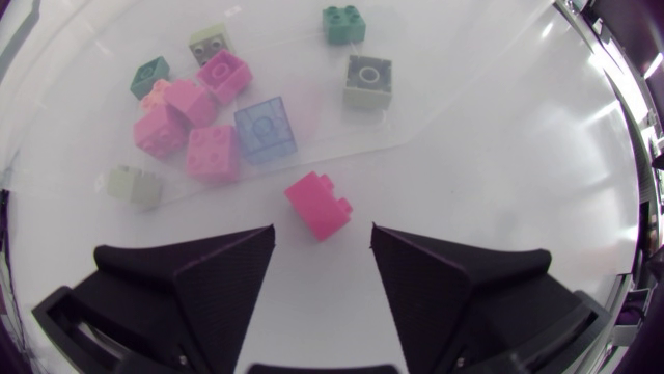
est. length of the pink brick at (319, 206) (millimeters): 30
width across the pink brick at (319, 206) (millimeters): 19
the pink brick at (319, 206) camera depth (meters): 0.11
